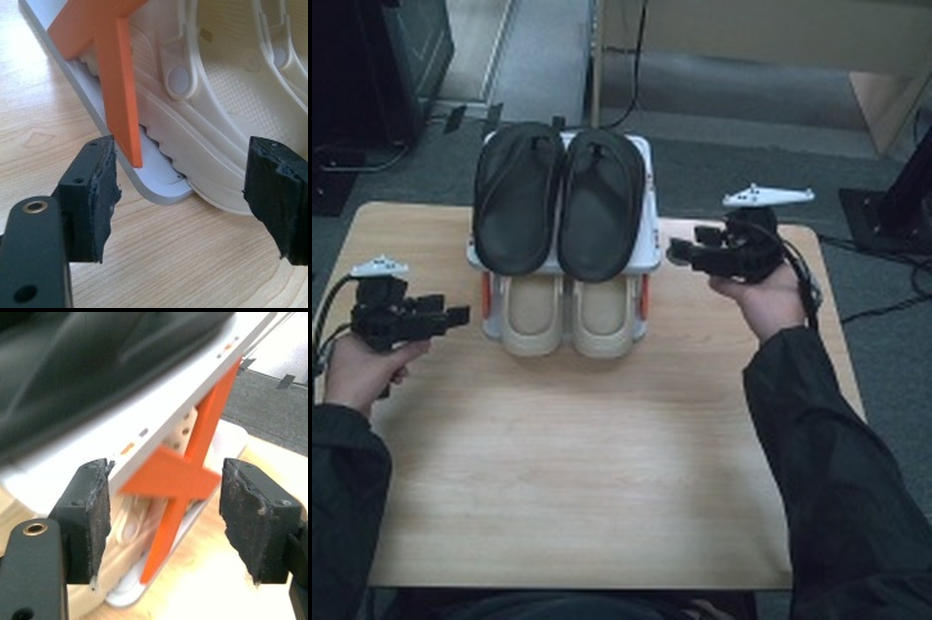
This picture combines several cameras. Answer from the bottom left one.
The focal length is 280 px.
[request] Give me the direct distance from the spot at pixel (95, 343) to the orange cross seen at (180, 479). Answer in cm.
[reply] That's roughly 11.0 centimetres.
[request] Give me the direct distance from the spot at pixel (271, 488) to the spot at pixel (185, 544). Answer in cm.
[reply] That's roughly 21.5 centimetres.
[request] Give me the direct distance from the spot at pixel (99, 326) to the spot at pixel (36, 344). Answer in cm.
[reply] That's roughly 5.8 centimetres.
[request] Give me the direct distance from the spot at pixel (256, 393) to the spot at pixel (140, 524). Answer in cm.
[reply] That's roughly 136.7 centimetres.
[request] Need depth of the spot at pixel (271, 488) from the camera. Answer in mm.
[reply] 80 millimetres, roughly.
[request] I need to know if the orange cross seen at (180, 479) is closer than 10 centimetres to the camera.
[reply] No
